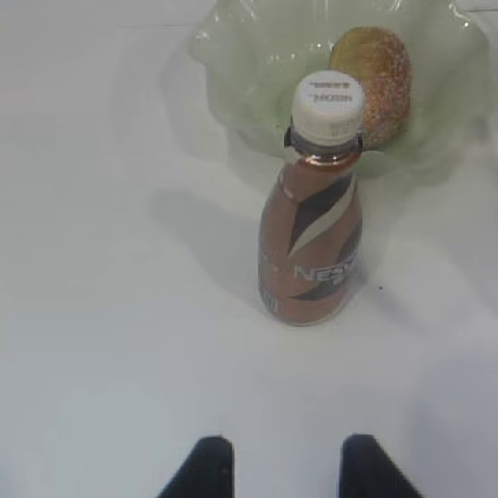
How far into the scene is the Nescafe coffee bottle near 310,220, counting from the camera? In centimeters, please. ~34.4 centimeters
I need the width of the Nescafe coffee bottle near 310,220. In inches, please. ~1.8 inches
